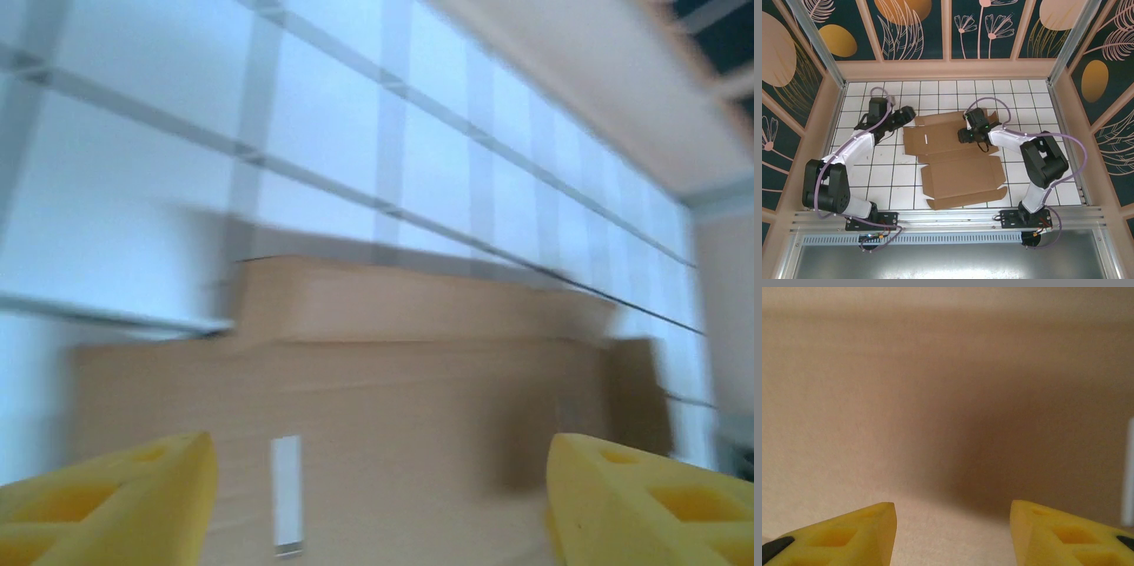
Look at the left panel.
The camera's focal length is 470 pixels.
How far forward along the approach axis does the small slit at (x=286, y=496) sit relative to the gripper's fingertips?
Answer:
9.3 centimeters
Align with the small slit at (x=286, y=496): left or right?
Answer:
left
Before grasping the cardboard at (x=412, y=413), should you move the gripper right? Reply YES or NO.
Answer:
YES
